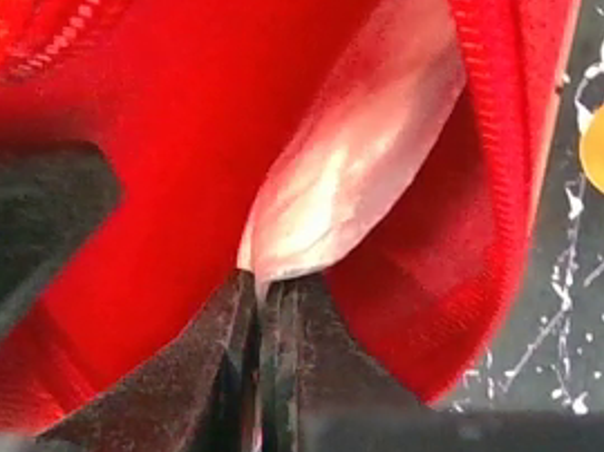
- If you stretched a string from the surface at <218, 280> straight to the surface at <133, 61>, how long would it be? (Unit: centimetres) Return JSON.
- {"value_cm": 5.1}
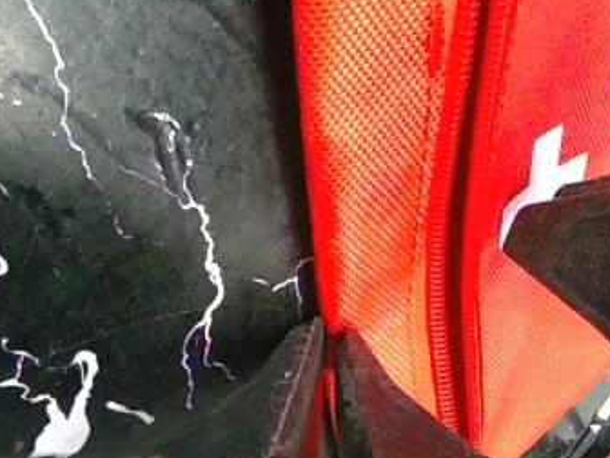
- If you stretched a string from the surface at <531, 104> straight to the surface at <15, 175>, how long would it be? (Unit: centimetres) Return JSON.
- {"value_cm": 10.3}
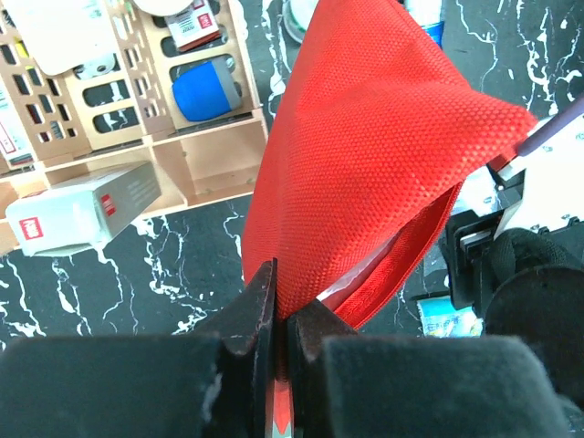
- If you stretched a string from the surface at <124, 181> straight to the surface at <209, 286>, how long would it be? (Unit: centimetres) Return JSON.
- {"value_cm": 16.9}
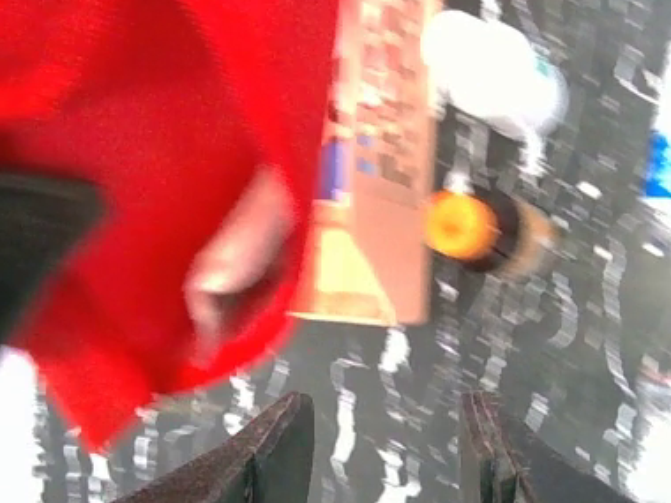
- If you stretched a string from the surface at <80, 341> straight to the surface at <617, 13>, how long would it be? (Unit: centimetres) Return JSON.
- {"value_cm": 32.1}
